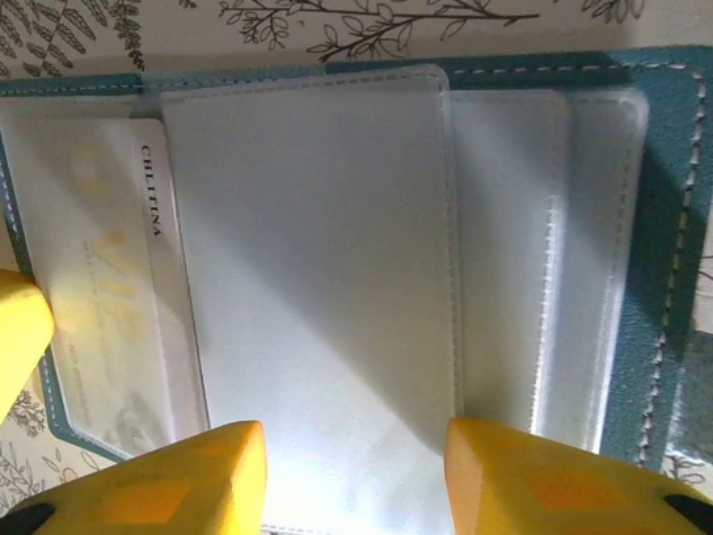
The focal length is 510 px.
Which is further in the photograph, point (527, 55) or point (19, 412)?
point (19, 412)

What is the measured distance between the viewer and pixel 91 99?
0.376ft

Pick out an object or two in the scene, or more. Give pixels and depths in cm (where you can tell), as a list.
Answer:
- loose clear leaf (308,278)
- teal pouch (675,199): 7.4 cm

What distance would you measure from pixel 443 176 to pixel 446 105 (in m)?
0.011

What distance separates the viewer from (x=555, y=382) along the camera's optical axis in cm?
8.5

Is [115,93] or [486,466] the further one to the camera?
[115,93]

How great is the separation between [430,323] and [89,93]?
0.094 m

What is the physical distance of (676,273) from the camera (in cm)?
7.7

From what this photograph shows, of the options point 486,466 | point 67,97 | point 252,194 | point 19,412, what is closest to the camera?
point 486,466

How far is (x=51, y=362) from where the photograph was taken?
0.471 ft

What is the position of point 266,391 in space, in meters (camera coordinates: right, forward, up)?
(-0.019, 0.108, -0.026)

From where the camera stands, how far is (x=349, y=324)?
0.313 ft

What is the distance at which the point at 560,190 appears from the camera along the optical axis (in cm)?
7.6

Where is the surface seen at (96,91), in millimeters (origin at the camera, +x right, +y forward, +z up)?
(-61, 116, 41)

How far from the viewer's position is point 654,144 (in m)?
0.072

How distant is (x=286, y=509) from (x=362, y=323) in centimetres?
5.4

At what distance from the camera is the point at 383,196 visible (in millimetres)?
86

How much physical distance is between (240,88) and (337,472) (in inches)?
3.11
